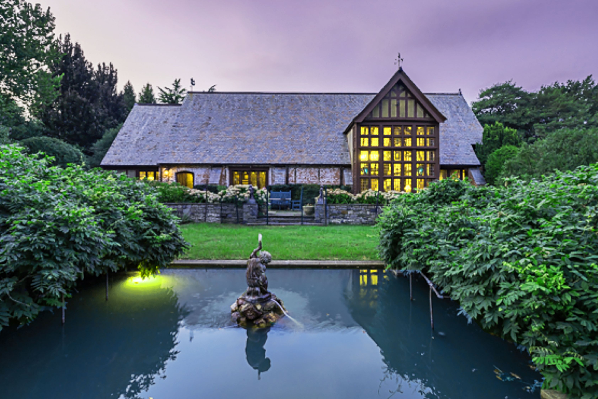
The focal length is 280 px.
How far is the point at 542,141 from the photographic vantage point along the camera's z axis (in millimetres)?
13466

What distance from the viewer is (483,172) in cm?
1982

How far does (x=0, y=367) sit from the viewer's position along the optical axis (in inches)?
127

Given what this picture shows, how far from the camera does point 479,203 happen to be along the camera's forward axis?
460 cm

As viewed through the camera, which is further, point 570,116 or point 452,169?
point 570,116

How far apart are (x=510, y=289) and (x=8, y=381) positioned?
5127 millimetres

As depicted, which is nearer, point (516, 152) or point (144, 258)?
point (144, 258)

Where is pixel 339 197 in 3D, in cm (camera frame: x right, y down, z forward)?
(201, -9, 1395)

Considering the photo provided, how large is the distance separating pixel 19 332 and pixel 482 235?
6175 millimetres

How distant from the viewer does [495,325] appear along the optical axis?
9.93 ft

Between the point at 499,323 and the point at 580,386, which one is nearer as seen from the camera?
the point at 580,386

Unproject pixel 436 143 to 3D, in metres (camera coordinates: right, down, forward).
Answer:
(8.75, -3.53, 17.66)

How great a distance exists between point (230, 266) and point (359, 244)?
3925 millimetres

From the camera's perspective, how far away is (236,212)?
12919 millimetres

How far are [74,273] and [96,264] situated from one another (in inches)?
28.1

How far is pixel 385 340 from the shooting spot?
3997 mm

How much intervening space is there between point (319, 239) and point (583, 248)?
282 inches

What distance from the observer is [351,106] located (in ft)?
74.6

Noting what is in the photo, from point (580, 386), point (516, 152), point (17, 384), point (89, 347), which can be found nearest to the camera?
point (580, 386)

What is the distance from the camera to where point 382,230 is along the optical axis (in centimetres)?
564

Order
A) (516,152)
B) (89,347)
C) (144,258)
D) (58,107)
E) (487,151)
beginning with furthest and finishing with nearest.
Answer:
1. (58,107)
2. (487,151)
3. (516,152)
4. (144,258)
5. (89,347)

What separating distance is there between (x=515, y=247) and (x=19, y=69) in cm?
2323

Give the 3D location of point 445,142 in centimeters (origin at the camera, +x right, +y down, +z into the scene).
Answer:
(1068, -417, 2033)
